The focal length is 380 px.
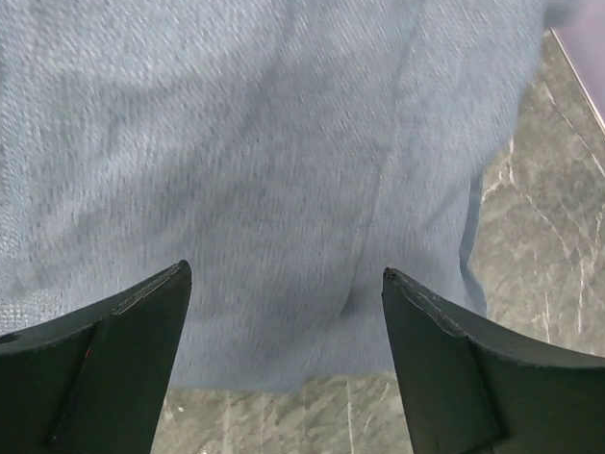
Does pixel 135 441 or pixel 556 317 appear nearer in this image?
pixel 135 441

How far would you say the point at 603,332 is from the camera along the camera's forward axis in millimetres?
415

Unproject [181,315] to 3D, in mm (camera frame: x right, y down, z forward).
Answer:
(-45, 33, 139)

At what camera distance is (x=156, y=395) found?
0.381ft

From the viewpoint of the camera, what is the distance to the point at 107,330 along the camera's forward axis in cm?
8.7

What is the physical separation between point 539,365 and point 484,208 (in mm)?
395

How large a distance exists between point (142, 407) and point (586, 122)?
0.595m

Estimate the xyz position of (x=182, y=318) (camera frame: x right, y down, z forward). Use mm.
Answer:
(-45, 34, 141)

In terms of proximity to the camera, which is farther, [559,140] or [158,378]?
[559,140]

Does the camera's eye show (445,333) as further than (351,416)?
No

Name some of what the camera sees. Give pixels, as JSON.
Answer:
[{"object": "fabric", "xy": [284, 160]}]

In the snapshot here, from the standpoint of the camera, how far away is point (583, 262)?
1.415ft

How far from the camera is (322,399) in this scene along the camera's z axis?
0.318m

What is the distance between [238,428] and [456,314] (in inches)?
10.21

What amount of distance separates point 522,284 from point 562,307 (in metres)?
0.055

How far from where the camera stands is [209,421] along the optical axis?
29.2 cm

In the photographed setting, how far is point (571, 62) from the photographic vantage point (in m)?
0.512

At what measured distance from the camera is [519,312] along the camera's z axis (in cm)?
39.2
